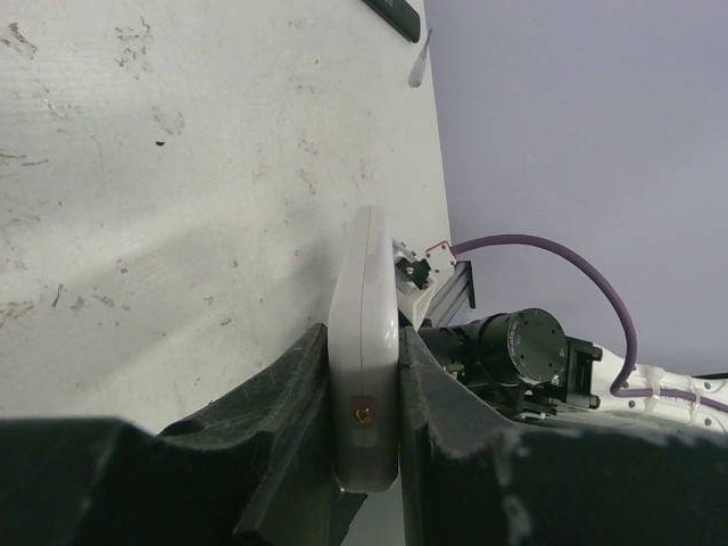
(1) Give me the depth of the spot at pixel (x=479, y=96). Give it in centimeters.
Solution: 75.9
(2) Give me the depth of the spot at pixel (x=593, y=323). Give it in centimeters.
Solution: 81.4
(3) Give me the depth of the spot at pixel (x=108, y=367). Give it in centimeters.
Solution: 29.2
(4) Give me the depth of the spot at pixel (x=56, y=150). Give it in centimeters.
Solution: 26.5
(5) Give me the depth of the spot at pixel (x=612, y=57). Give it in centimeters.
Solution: 66.2
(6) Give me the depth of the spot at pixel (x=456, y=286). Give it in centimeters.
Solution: 83.3
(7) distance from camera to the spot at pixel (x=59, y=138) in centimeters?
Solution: 26.7
